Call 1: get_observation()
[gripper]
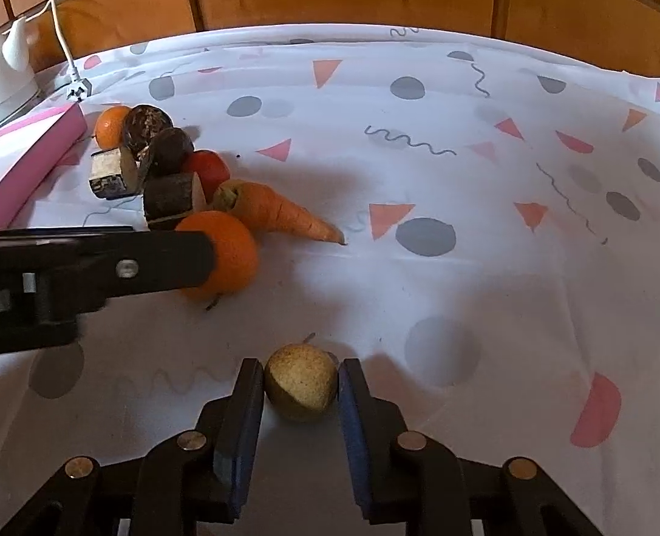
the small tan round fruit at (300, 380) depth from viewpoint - 11.3 centimeters
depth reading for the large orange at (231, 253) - 14.2 centimeters
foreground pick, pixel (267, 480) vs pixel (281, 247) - pixel (267, 480)
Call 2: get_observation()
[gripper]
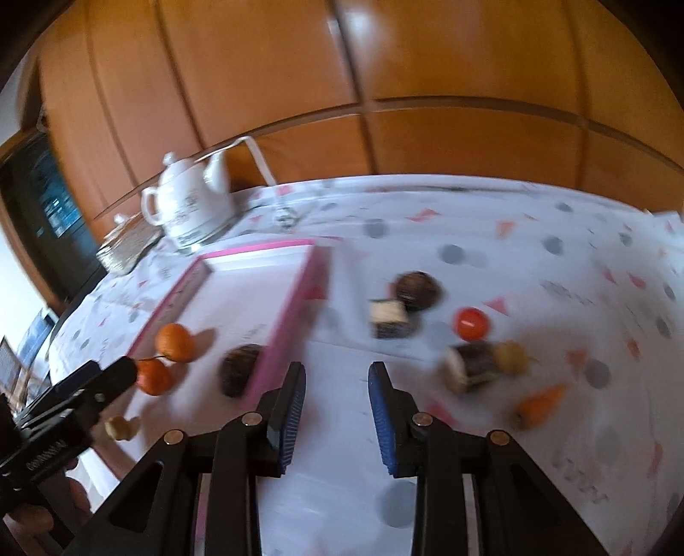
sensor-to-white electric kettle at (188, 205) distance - 39.1 centimeters
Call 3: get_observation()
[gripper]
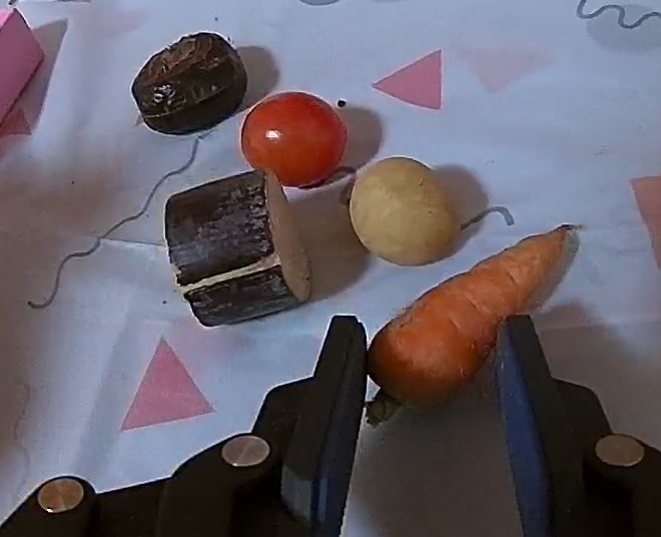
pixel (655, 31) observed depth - 17.9 centimeters
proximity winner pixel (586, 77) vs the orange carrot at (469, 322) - the orange carrot at (469, 322)
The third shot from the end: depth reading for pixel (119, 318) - 15.0 centimeters
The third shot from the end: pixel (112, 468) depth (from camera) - 6.5 centimeters
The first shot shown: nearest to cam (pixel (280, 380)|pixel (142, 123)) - pixel (280, 380)
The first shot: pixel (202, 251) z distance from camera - 11.9 centimeters
